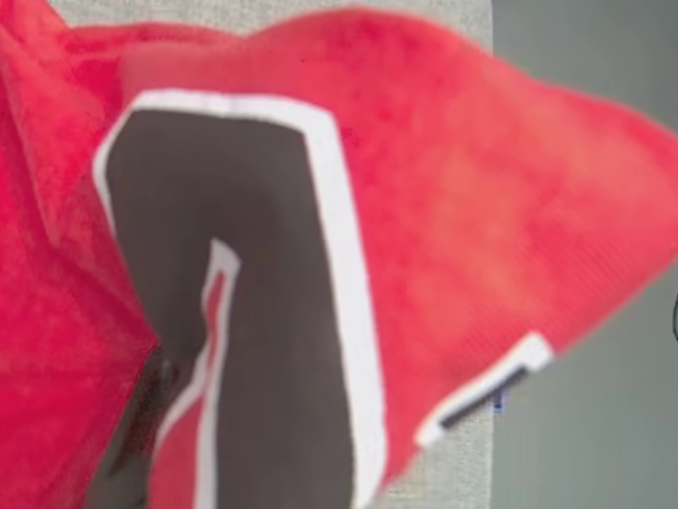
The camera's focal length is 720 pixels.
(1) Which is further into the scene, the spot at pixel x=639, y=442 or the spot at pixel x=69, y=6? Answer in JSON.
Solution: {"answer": "spot at pixel x=639, y=442"}
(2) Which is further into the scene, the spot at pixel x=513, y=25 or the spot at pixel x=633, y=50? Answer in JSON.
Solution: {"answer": "spot at pixel x=633, y=50"}
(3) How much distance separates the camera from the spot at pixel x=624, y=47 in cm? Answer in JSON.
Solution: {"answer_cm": 123.3}
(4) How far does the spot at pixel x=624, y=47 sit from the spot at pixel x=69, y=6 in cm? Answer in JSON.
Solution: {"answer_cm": 116.4}
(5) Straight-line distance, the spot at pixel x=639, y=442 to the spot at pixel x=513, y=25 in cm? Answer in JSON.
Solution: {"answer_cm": 61.2}
